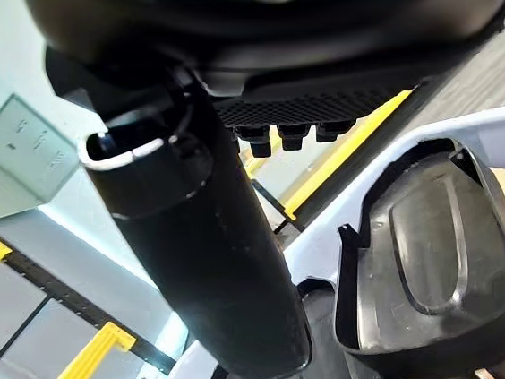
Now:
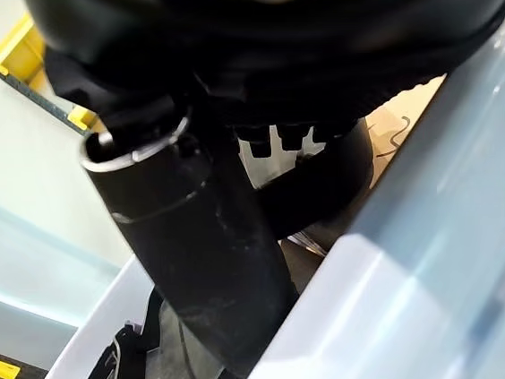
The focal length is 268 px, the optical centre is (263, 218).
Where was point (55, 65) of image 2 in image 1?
on the gripper
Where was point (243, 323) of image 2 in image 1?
moved
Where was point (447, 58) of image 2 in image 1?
on the gripper
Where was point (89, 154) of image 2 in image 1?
on the gripper
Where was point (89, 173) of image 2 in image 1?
on the gripper
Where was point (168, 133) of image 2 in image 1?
on the gripper
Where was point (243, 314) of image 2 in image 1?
moved
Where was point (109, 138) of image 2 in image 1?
on the gripper
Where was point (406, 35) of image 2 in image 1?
on the gripper
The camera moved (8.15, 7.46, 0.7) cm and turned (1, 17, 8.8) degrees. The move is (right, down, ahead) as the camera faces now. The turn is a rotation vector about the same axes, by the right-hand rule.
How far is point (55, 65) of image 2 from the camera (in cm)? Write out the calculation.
Match in image 1: it moves with the camera, so can't triangulate
Estimated depth ≈ 5.3 cm
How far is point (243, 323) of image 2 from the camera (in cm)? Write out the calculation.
Match in image 1: it moved, so can't triangulate
Estimated depth ≈ 8.2 cm
